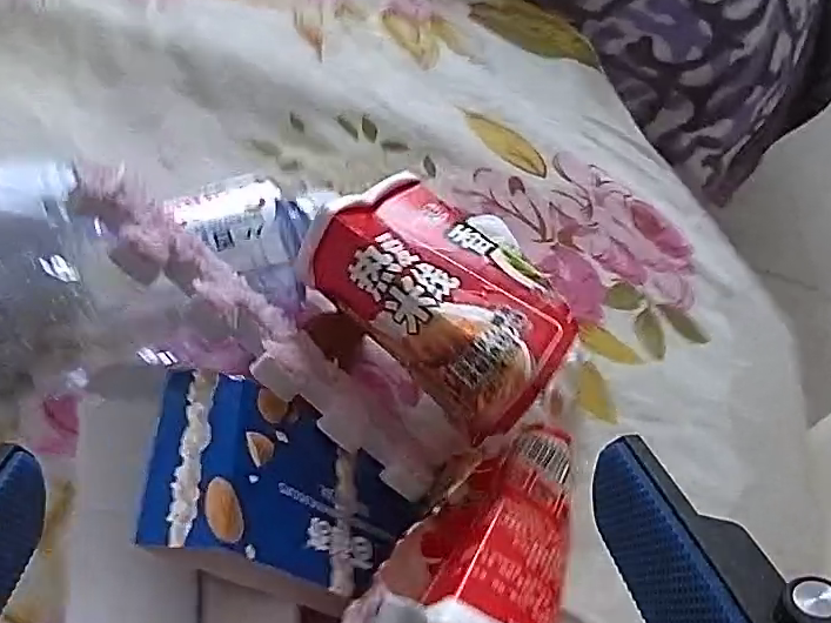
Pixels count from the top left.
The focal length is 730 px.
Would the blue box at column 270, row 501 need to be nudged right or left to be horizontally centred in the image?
Right.
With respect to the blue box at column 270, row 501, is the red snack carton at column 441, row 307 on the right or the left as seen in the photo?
Right.
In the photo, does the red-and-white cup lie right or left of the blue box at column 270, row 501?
Right.
